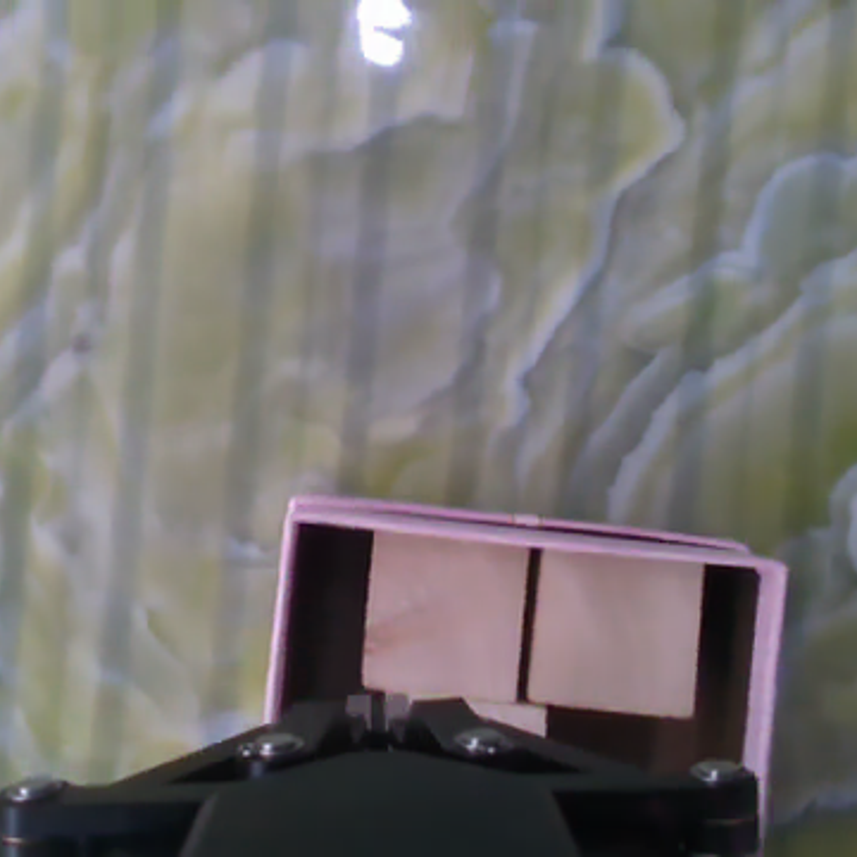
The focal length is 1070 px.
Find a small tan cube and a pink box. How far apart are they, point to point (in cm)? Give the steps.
Small tan cube: at (617, 603), depth ~ 32.6 cm
Pink box: at (336, 524), depth ~ 31.5 cm
Difference across the image ~ 8.8 cm
Depth difference = 32.6 - 31.5 = 1.1 cm
Straight-line distance = sqrt(difference across the image**2 + depth difference**2) = sqrt(8.8**2 + 1.1**2) = 8.9 cm
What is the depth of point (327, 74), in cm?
38.6
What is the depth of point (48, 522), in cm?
38.8
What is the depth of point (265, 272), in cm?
38.7
